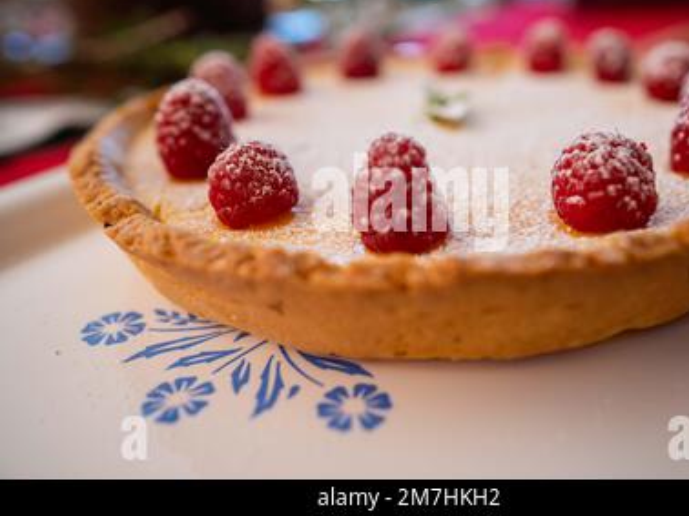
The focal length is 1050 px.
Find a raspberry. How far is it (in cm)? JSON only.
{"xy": [414, 199], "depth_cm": 22.9}
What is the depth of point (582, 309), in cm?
22.0
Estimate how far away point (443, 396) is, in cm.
22.1
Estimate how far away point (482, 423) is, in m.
0.214
